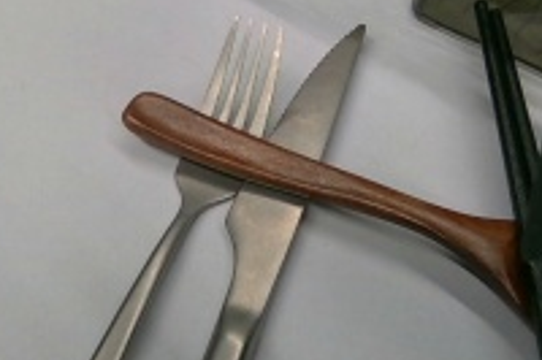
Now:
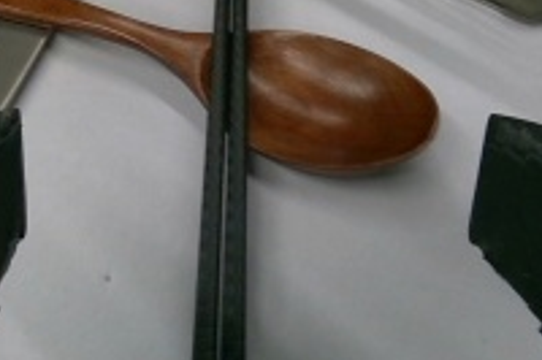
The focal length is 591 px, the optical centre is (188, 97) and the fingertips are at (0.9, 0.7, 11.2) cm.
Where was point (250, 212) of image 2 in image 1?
out of view
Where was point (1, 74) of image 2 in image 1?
[258, 249]
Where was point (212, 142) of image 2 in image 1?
out of view
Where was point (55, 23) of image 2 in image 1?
[317, 193]
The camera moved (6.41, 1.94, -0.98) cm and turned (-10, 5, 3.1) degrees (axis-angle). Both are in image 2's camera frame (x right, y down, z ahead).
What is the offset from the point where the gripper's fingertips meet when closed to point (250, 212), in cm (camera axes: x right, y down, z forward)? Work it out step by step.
Match in image 1: out of view, so can't triangulate
Depth by eye ≈ 15.5 cm
Right of the camera = (x - centre x) · depth / focal length = (250 - 188) · 15.5 / 591 = 1.6 cm
Down from the camera = (y - centre y) · depth / focal length = (212 - 97) · 15.5 / 591 = 3.0 cm
Offset = (right, down, depth) - fingertips = (1.6, 3.0, 15.5) - (0.9, 0.7, 11.2) = (0.7, 2.3, 4.3) cm
Between the fingers? no
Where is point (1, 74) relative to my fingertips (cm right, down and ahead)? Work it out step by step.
Match in image 1: (258, 249)
Lens distortion: small
Without the rotation = (258, 249) rotated by (10, -5, -3.1) degrees = (210, 140)
Disparity in x = 210 - 1 = 209 px
Pixels from centre = 210 - 188 = 22 px
Depth = (focal length · move right - pixels from centre · move ahead) / disparity = (591 · 6.41 - 22 · (-0.98)) / 209 = (3788.31 - (-21.56)) / 209 = 3809.87 / 209 = 18.2 cm
Right of the camera = (x - centre x) · depth / focal length = (1 - 188) · 18.2 / 591 = -5.8 cm
Down from the camera = (y - centre y) · depth / focal length = (74 - 97) · 18.2 / 591 = -0.7 cm
Offset = (right, down, depth) - fingertips = (-5.8, -0.7, 18.2) - (0.9, 0.7, 11.2) = (-6.7, -1.4, 7.0) cm
Between the fingers? no
